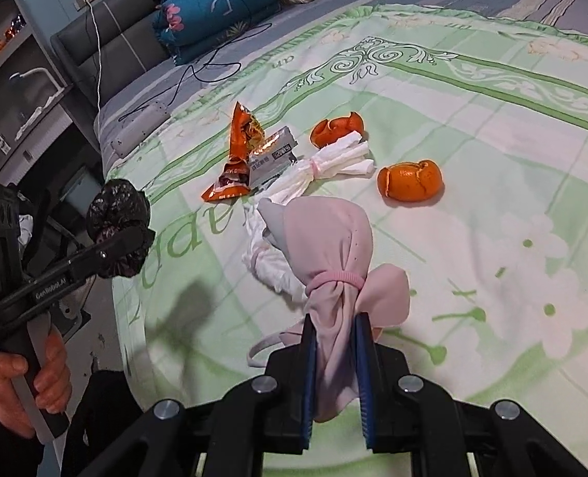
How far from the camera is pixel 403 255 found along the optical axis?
262mm

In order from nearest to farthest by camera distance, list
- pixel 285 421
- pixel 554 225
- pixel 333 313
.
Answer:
pixel 285 421, pixel 333 313, pixel 554 225

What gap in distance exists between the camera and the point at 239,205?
1.299ft

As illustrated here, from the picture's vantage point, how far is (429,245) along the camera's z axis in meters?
0.259

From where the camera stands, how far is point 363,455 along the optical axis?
17.3 cm

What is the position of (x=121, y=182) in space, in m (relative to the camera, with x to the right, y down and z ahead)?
(-0.149, -0.047, 0.241)

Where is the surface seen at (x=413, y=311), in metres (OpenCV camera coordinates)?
(0.089, 0.055, 0.226)

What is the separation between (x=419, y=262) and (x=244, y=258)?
16.1 cm

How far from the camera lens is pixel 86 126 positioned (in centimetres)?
134.5

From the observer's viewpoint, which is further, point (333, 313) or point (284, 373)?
point (333, 313)

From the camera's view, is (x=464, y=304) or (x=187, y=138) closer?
(x=464, y=304)

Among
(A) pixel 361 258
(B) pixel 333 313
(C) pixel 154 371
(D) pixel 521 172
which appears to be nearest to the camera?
(B) pixel 333 313

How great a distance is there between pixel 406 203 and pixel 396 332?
13.5 cm

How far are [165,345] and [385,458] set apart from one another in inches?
9.63

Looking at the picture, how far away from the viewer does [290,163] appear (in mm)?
369

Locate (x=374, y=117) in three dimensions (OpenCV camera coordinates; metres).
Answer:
(0.106, -0.168, 0.406)

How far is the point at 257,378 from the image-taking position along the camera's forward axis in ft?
0.266

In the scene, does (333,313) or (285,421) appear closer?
(285,421)

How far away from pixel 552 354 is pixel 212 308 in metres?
0.296

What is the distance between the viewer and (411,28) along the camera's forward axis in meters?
0.565

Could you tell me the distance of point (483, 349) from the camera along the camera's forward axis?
0.598 feet

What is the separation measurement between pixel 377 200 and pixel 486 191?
0.365ft

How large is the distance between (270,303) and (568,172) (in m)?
0.320
